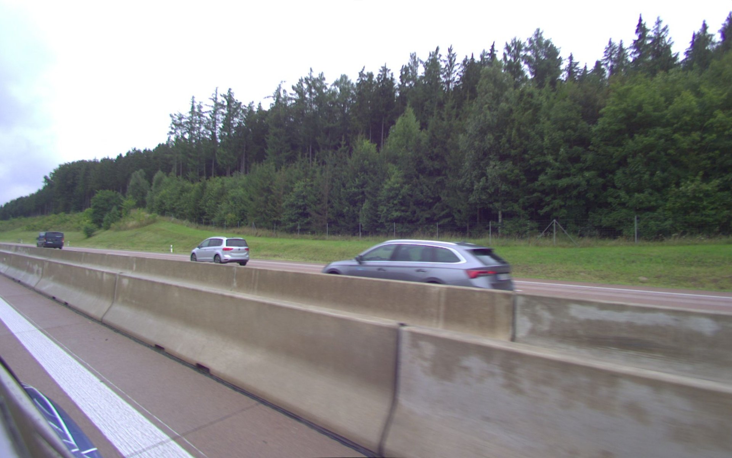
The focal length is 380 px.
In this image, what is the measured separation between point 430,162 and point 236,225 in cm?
3874

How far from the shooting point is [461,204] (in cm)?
3703

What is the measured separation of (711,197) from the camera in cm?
2503

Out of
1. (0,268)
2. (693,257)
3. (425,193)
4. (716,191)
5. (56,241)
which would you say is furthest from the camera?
(56,241)

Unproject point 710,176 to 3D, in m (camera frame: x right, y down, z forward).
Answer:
(24.28, -3.45, 26.39)

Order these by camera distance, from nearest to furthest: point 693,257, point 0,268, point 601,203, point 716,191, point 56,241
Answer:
point 0,268 < point 693,257 < point 716,191 < point 601,203 < point 56,241

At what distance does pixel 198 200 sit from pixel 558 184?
68415mm

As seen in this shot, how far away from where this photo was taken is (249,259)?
63.6 feet

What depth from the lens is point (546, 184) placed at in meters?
32.0

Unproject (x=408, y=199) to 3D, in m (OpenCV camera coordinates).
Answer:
(5.10, -2.89, 40.05)

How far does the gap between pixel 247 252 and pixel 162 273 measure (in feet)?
29.6

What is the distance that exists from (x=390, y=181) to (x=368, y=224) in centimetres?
538

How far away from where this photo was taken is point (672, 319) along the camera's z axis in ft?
11.1

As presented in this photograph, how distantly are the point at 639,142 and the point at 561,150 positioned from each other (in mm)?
4883

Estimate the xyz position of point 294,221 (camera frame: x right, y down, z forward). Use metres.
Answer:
(-9.08, -0.76, 52.11)

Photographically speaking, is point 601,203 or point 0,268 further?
point 601,203

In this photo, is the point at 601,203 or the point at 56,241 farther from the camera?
the point at 56,241

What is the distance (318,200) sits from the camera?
2090 inches

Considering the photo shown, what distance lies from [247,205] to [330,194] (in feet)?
51.0

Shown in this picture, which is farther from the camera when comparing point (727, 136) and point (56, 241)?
point (56, 241)

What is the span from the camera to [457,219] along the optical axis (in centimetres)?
3714

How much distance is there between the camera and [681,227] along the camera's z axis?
25.9 meters

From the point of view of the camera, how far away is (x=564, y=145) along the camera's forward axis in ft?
98.6
